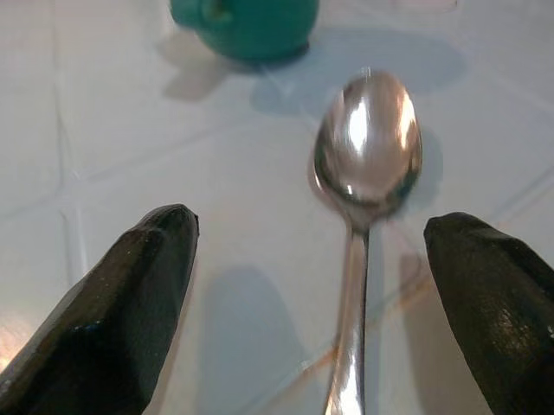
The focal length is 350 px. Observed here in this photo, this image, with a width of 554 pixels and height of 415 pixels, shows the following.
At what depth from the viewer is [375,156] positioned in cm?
12.5

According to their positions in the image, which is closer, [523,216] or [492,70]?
[523,216]

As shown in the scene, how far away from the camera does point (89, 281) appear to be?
2.49 inches

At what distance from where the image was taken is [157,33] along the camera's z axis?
232 mm

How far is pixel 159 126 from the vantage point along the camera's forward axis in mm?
163

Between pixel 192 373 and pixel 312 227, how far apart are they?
0.059m

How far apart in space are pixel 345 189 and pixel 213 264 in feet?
0.173

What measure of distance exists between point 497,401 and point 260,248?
7.3 centimetres

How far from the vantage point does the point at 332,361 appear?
9.3 centimetres

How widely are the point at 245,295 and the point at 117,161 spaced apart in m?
0.084

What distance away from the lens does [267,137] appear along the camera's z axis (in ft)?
0.515

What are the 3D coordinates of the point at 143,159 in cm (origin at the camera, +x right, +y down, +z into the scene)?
(-5.7, -1.8, 14.8)

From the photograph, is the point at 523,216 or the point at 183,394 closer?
the point at 183,394

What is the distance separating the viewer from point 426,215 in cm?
12.4

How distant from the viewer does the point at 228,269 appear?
11.3 cm

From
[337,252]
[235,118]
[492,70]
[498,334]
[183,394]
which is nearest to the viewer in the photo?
[498,334]

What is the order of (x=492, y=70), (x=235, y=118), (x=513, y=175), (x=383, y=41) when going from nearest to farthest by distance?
(x=513, y=175) < (x=235, y=118) < (x=492, y=70) < (x=383, y=41)

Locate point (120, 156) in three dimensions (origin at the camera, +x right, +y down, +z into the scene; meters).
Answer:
(-0.067, -0.020, 0.150)

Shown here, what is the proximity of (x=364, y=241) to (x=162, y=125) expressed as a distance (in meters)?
0.107

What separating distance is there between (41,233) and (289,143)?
10.0cm

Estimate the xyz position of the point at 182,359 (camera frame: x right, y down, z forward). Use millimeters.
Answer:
(-26, 43, 95)

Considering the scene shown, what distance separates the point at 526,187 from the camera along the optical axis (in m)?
0.134

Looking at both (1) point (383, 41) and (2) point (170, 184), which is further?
(1) point (383, 41)
